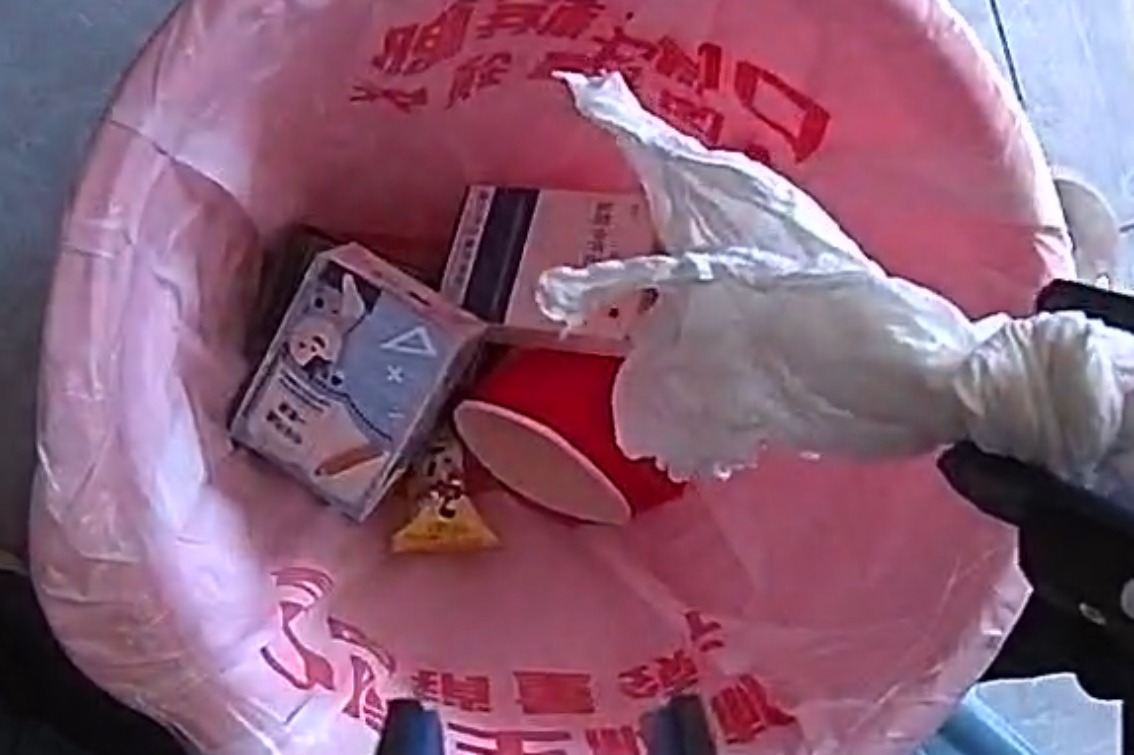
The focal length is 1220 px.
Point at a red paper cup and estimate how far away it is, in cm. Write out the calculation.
Pixel: (538, 416)
Opposite edges: (516, 353), (605, 522)
Apparent span = √((605 − 516)² + (522 − 353)²) = 191 px
Real span ≈ 7.5 cm
Distance = focal length × real span / apparent span = 1220 × 7.5 / 191 = 47.9 cm
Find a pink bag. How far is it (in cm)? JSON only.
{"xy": [374, 60], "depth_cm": 33.4}
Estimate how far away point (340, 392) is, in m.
0.438
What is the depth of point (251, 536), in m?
0.363
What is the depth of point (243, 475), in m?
0.413
